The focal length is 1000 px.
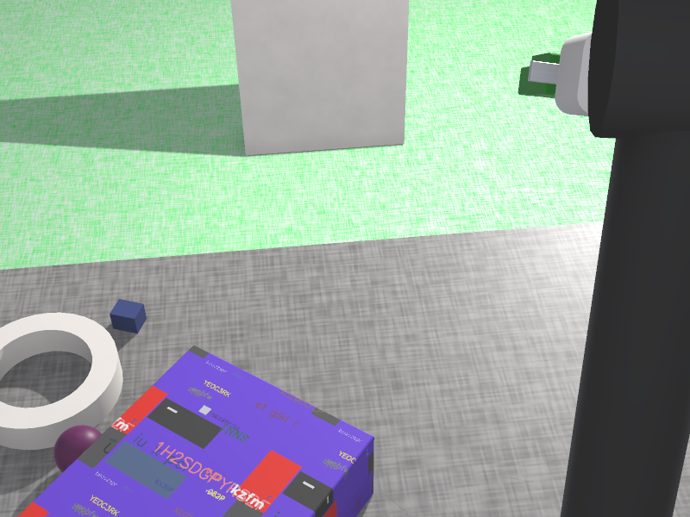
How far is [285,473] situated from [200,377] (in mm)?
98

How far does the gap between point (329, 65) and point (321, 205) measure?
282 millimetres

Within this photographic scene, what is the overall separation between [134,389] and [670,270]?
0.51 m

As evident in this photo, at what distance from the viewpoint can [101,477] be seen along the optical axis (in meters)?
0.61

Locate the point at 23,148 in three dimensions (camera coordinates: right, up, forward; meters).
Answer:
(-0.695, 0.238, 2.165)

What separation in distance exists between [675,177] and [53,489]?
1.451ft

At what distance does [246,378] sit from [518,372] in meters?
0.21

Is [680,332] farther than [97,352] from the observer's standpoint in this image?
No

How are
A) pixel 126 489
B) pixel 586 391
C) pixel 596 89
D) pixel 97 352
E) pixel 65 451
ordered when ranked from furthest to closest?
pixel 97 352 > pixel 65 451 > pixel 126 489 > pixel 586 391 > pixel 596 89

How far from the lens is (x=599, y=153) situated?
2.13 metres

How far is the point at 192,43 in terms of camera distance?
248.4 cm

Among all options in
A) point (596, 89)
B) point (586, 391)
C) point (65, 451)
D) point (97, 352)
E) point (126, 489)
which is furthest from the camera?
point (97, 352)

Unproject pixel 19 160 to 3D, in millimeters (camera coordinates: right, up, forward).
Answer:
(-694, 209, 2132)

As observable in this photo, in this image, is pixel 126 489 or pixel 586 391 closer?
pixel 586 391

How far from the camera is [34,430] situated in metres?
0.69

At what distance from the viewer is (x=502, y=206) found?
78.75 inches

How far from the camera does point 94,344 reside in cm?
75.1

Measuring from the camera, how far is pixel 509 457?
0.70m

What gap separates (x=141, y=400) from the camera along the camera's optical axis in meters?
0.66

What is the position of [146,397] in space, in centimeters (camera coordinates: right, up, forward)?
(-13.1, -9.2, 66.0)

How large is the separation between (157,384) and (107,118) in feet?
5.50

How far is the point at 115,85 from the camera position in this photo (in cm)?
234.6

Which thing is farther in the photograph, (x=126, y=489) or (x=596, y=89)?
(x=126, y=489)
